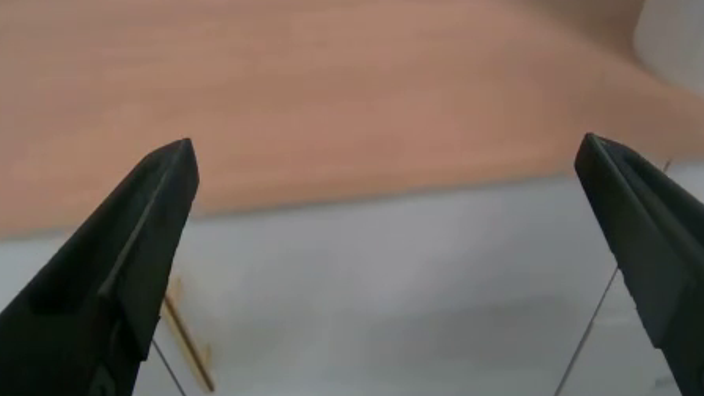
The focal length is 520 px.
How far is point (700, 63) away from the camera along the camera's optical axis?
0.328 metres

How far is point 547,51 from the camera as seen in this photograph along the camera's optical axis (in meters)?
0.414

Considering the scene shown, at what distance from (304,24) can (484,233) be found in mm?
255

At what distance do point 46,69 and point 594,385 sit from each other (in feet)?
2.252

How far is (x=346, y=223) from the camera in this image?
0.322 meters

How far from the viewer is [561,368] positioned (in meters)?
0.569

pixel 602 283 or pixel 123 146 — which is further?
pixel 602 283

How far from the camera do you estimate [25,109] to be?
38.3 centimetres

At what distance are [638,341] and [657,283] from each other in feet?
1.743

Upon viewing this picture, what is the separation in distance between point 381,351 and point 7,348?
418 mm

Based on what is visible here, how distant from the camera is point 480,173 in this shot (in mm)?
313

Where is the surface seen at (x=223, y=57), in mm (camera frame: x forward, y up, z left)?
(427, 120, 109)

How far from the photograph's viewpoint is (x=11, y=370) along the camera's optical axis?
0.068 metres

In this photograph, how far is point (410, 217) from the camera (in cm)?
32.5

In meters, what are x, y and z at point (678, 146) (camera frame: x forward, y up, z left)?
(0.325, 0.033, -0.210)

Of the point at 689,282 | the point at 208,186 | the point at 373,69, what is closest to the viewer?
the point at 689,282

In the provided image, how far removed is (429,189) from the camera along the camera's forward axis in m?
0.309

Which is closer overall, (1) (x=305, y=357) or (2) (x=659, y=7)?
(2) (x=659, y=7)

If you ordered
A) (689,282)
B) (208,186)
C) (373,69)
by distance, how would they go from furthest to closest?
(373,69) > (208,186) > (689,282)

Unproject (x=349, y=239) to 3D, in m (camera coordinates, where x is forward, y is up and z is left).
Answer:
(0.333, -0.026, 0.002)

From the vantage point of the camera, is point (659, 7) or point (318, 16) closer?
point (659, 7)

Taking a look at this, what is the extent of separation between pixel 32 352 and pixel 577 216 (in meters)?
0.342

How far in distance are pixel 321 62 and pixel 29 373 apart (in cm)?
37.3
